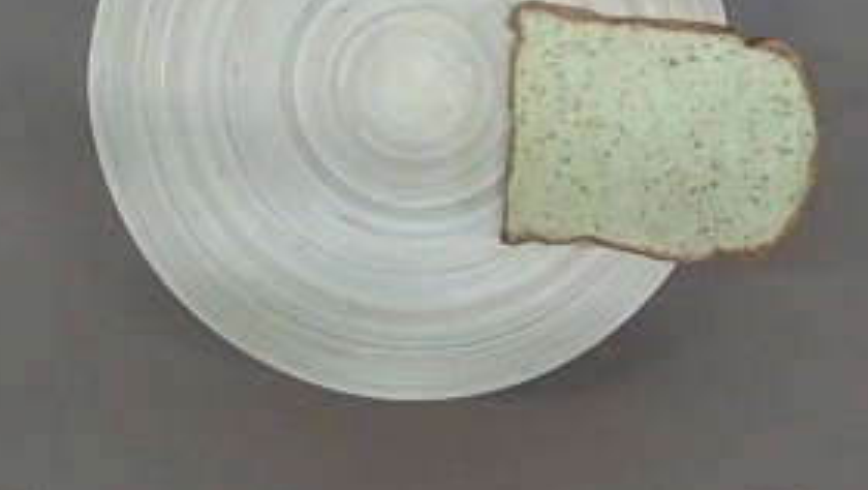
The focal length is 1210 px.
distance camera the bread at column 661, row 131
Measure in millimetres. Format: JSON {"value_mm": 543}
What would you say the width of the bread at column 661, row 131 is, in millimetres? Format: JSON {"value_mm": 137}
